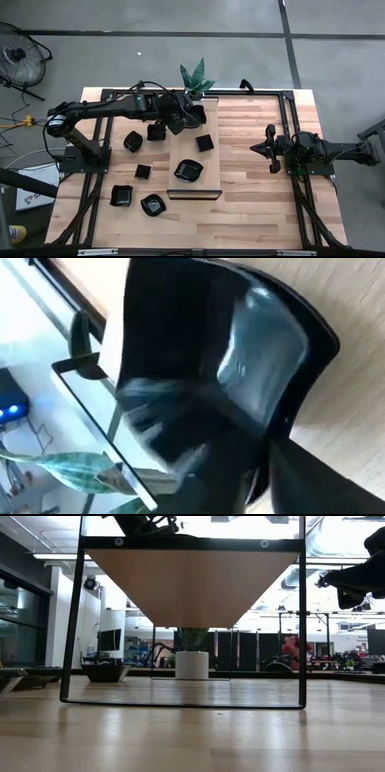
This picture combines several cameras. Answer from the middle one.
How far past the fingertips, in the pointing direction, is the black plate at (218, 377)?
around 4.4 cm
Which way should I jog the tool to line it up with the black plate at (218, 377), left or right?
left
